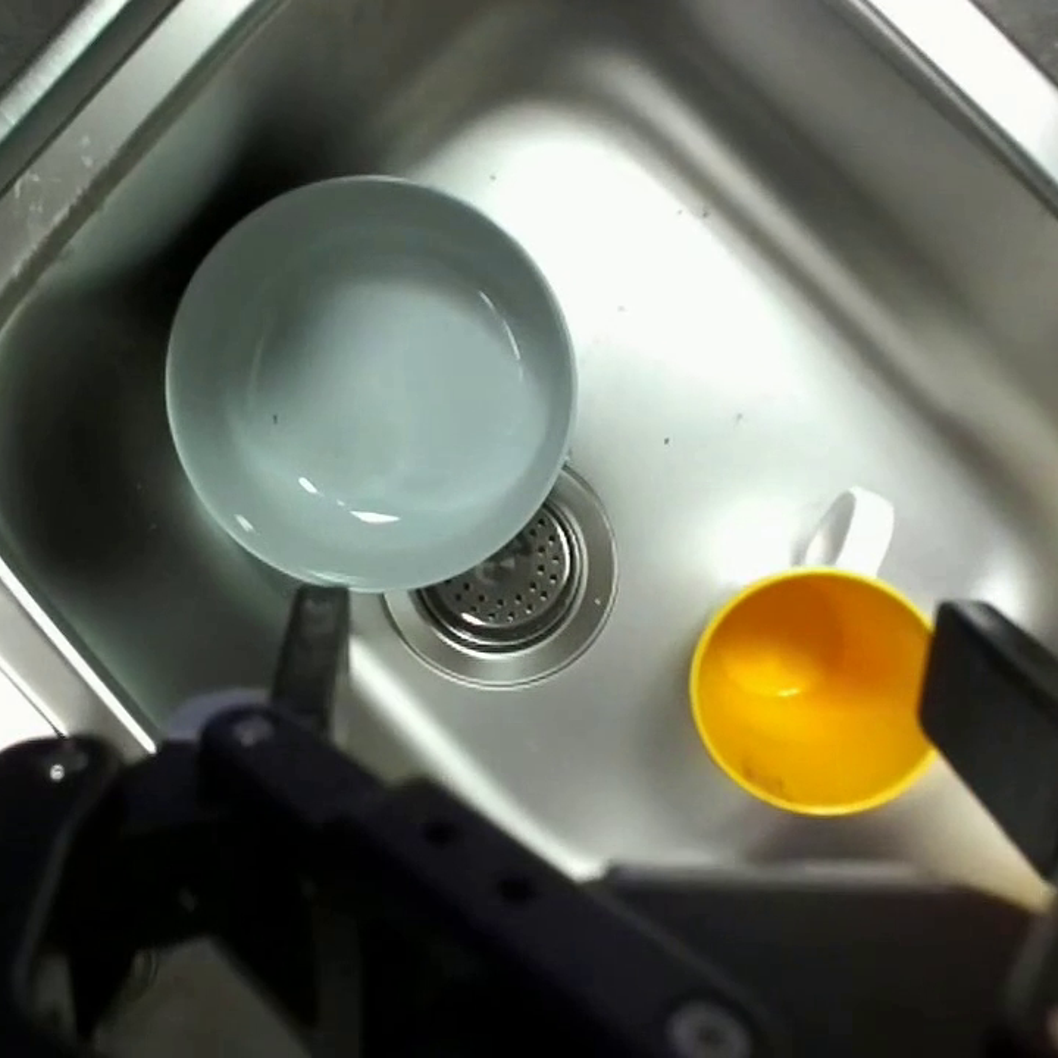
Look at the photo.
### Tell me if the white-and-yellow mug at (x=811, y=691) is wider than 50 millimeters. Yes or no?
Yes.

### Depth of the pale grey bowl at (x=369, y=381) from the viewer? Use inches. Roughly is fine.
Approximately 21 inches.

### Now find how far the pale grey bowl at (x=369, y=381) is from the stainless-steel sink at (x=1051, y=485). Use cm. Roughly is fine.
Approximately 31 centimeters.

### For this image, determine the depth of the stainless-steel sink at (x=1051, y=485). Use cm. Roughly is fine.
Approximately 47 centimeters.

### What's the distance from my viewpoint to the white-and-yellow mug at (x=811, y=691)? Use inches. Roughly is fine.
Approximately 20 inches.

